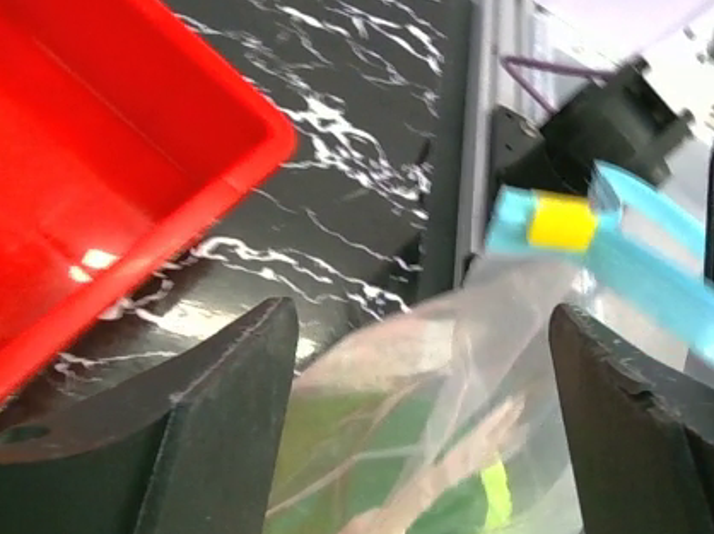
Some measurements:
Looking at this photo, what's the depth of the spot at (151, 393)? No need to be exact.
Estimated at 10 centimeters.
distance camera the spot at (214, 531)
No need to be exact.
About 10 centimeters from the camera.
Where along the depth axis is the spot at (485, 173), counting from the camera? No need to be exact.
It's roughly 53 centimeters from the lens.
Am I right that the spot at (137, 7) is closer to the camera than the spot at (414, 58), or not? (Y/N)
Y
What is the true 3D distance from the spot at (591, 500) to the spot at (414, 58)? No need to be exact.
Close to 51 centimeters.
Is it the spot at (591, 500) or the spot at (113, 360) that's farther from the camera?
The spot at (113, 360) lies farther out.
